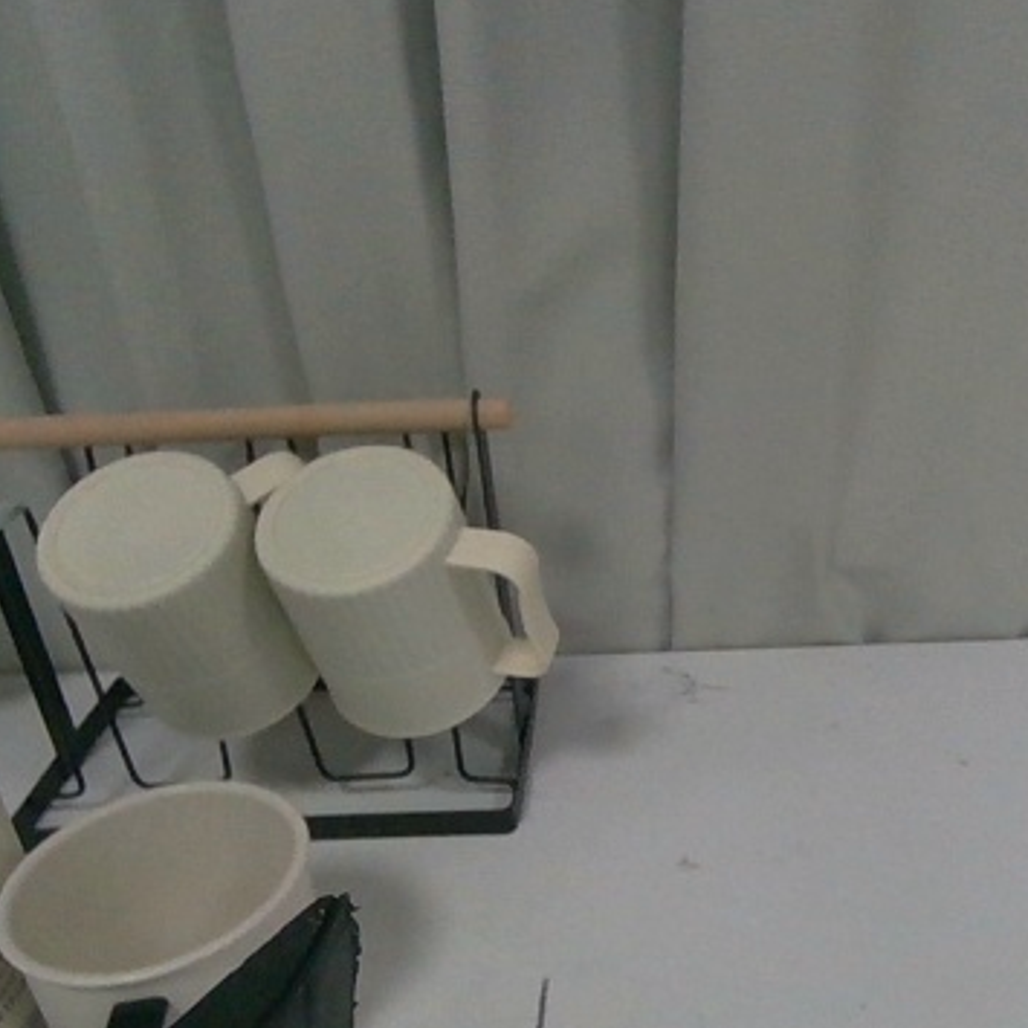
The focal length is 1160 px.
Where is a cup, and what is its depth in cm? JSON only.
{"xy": [128, 913], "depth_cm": 40.2}
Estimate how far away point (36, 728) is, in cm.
58.6
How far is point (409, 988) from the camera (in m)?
0.434
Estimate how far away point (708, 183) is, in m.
0.471
